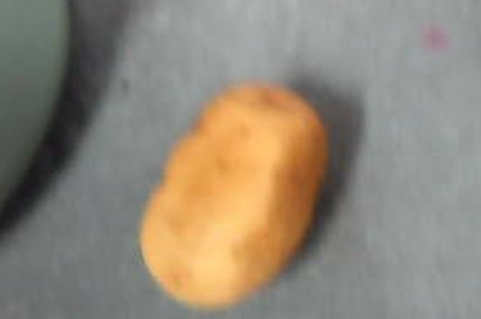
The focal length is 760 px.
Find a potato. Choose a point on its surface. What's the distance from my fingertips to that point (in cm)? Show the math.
Where the fingertips would meet: at (254, 219), depth: about 13.4 cm
Potato: at (228, 218), depth: about 28.2 cm
Forward = object depth - fingertip depth = 28.2 - 13.4 = 14.8 cm
Right of the fingertips: about -1.0 cm
Down from the fingertips: about 2.8 cm
Distance = sqrt(forward^2 + right^2 + down^2) = sqrt(14.8^2 + (-1.0)^2 + 2.8^2) = 15.1 cm
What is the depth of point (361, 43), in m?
0.349
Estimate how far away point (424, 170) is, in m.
0.314
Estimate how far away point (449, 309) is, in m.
0.288
